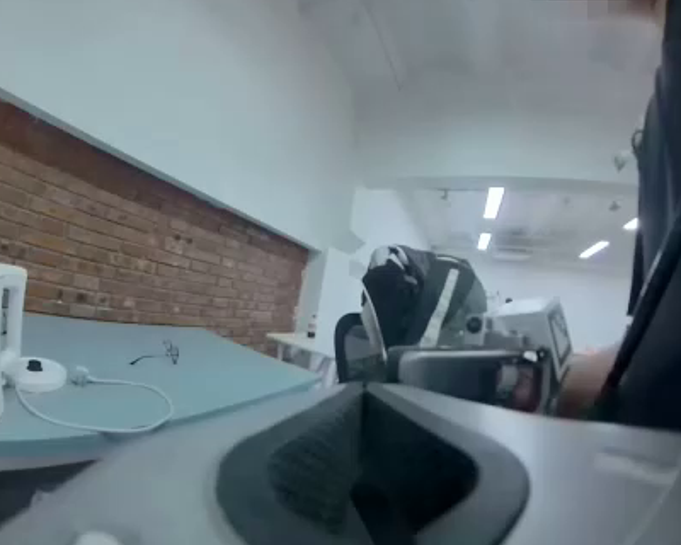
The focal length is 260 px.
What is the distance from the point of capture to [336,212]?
2.12 m

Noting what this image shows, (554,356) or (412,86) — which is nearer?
(554,356)

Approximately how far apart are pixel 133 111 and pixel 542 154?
2.53 metres

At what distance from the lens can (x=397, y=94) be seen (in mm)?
2149

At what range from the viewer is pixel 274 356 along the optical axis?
1.90 m

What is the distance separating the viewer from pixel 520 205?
11.845 ft

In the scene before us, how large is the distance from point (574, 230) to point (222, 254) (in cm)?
578.7

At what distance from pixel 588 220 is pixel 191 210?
5.64 metres

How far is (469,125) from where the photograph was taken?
1815 mm

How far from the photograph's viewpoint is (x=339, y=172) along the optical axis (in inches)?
86.49

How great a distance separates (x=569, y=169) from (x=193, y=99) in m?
2.47

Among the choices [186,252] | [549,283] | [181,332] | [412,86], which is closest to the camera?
[181,332]

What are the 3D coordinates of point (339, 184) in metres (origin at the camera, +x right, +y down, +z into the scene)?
(-0.010, -0.768, 2.161)

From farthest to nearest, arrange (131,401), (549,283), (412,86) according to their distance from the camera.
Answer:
(549,283) → (412,86) → (131,401)

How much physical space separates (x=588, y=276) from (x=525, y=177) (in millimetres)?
4519

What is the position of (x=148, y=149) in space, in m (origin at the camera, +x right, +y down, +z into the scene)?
(-0.779, -0.487, 0.836)

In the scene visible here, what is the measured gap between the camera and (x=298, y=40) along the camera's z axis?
4.793ft

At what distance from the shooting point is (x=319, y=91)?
177.7 centimetres

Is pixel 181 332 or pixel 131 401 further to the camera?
pixel 181 332

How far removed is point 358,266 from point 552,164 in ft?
6.70

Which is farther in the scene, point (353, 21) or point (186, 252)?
point (353, 21)

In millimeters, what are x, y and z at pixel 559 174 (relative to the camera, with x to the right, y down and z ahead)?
(1643, -719, 1480)

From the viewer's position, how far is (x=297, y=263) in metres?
2.04
